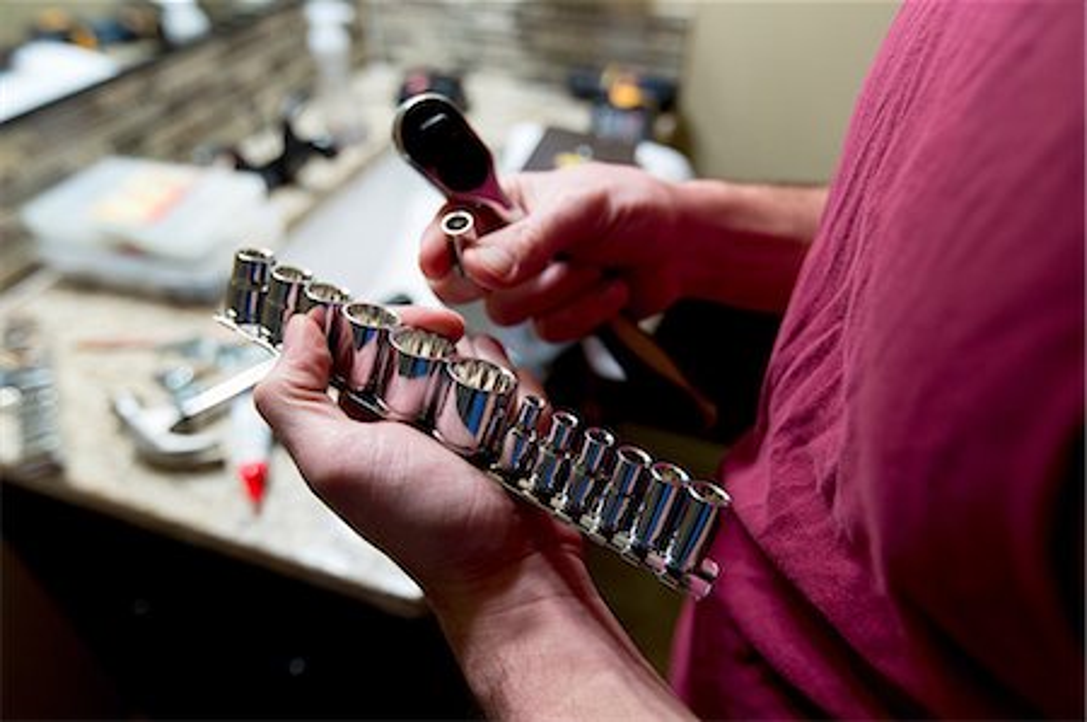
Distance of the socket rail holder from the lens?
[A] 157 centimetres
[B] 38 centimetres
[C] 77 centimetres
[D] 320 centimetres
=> [B]
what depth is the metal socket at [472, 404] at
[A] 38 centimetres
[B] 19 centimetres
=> [A]
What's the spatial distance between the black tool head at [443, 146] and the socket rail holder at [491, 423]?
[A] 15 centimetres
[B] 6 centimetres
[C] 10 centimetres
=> [A]
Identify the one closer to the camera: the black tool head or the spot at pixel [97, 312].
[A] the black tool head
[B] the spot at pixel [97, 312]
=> [A]
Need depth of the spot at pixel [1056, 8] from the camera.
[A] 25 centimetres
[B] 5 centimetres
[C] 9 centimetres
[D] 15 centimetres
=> [A]
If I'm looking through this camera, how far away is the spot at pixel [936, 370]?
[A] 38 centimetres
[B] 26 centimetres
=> [B]
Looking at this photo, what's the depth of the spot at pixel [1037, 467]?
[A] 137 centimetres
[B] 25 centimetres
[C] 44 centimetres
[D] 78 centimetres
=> [B]
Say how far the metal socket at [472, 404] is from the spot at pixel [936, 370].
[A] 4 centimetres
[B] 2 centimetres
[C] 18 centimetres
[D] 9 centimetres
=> [C]
